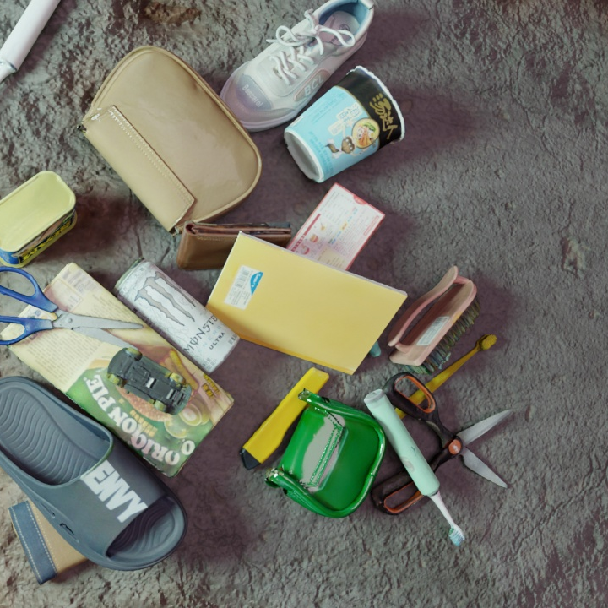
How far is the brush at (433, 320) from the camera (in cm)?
98.2
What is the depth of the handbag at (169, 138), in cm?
89.3
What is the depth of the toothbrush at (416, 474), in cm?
94.1
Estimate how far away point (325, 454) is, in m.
0.88
